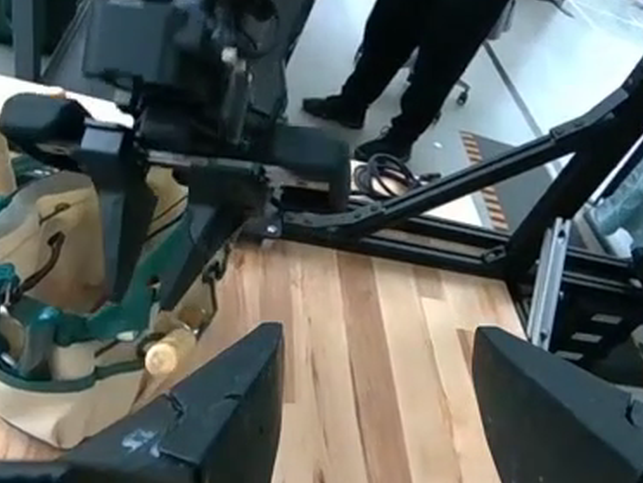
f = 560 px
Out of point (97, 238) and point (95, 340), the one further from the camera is point (97, 238).
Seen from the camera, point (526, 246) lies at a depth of 676 millimeters.
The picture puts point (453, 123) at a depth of 3044 millimeters.
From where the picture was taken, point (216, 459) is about 64 millimeters away.
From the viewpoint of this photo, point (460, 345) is 607 millimeters away.
